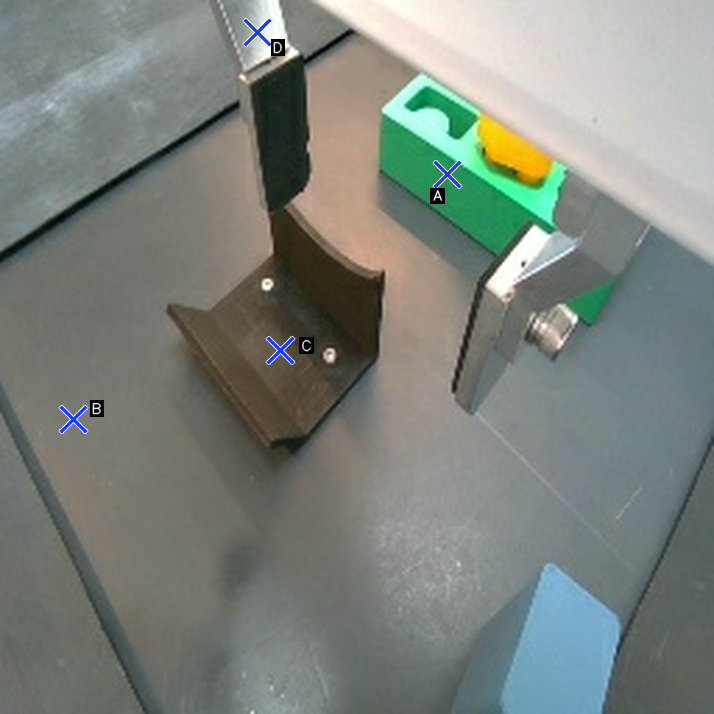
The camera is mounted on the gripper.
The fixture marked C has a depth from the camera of 33.9 cm.
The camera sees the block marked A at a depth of 38.7 cm.
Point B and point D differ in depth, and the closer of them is point D.
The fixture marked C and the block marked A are 19.0 cm apart.
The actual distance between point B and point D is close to 28.5 cm.
